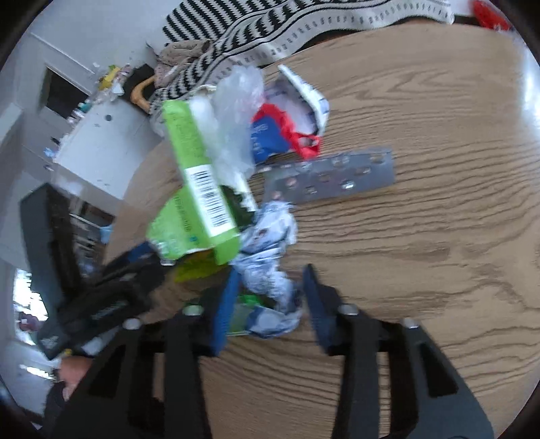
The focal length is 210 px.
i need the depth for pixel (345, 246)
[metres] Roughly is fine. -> Somewhere near 0.13 metres.
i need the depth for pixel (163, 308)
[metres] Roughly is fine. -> Somewhere near 0.21 metres.
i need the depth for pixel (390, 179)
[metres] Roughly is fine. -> Somewhere near 0.12 metres.
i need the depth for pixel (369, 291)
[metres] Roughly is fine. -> Somewhere near 0.11 metres.
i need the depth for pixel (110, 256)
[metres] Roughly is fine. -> Somewhere near 0.42 metres.
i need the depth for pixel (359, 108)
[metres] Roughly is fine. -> Somewhere near 0.16 metres.
